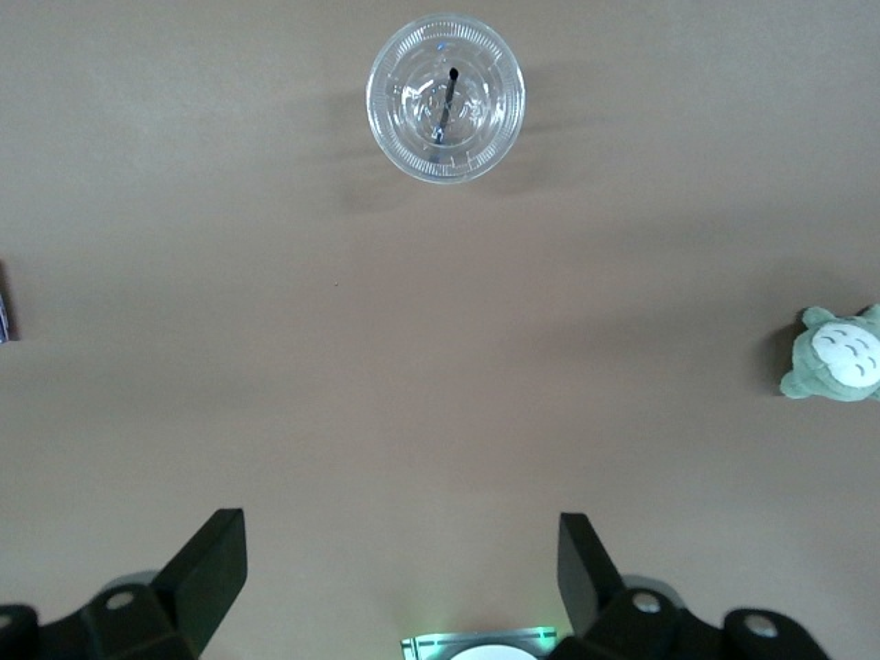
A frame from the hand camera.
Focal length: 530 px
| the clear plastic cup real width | 10 centimeters |
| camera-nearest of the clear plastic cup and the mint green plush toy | the clear plastic cup |
